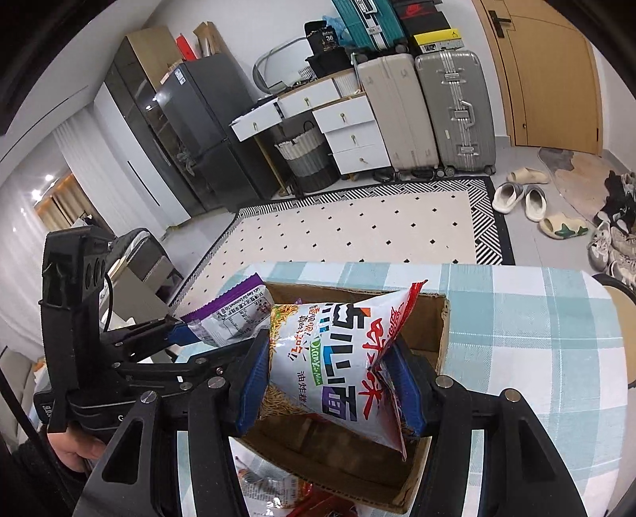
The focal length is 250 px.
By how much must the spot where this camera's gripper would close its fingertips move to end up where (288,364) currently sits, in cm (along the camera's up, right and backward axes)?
(-0.3, -1.9, 2.7)

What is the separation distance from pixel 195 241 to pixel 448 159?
8.374ft

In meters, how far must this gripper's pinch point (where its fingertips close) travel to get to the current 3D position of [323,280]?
0.31

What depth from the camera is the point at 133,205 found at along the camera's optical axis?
277.7cm

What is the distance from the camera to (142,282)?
1.24 m

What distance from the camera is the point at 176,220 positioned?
3.11 m

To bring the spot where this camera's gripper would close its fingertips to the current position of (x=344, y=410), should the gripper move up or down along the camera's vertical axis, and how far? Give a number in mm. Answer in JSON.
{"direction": "down", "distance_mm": 24}

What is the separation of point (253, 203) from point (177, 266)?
1037 millimetres

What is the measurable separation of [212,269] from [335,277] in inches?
65.28

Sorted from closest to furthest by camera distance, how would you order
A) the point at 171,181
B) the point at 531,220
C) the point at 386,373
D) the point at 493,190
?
the point at 386,373, the point at 531,220, the point at 493,190, the point at 171,181

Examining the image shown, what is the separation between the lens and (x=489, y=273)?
0.30 metres

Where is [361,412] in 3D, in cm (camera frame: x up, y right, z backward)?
(-6.1, 1.5, -9.6)

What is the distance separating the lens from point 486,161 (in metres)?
1.21

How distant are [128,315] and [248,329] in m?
1.49

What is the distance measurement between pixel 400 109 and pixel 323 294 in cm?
150.3

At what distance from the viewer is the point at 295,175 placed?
6.395 feet

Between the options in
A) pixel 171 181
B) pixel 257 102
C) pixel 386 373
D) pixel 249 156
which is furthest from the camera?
pixel 171 181

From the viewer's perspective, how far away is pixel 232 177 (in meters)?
2.14

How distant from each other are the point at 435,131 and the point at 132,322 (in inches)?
80.18

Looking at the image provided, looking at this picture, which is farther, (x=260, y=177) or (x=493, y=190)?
(x=260, y=177)

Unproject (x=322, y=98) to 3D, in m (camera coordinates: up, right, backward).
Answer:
(1.185, -0.043, -1.323)

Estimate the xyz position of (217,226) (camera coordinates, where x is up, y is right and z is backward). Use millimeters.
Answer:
(526, -1201, -2407)

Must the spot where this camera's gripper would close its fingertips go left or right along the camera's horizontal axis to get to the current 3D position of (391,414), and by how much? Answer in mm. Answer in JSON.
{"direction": "right", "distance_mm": 28}

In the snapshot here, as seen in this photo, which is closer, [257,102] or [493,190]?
[493,190]

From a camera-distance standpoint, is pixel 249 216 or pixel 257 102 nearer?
pixel 257 102

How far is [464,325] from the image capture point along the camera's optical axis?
0.27 meters

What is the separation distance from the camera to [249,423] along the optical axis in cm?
7.1
